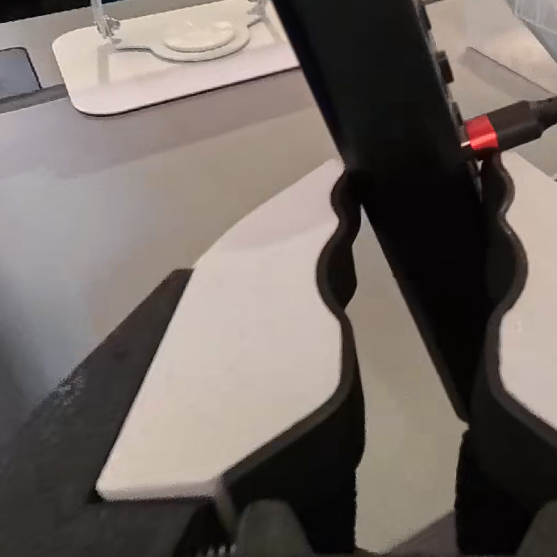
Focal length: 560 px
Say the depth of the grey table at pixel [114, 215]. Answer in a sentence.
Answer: The camera is 37.4 centimetres from the grey table at pixel [114, 215].
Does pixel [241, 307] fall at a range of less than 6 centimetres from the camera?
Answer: no
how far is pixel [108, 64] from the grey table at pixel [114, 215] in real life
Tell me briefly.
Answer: Estimated: 20.2 centimetres.
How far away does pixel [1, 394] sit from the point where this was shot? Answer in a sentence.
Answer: That's 29.7 centimetres.
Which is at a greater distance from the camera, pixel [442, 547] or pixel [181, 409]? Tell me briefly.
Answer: Pixel [442, 547].
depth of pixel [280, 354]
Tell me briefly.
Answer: Roughly 8.2 centimetres.
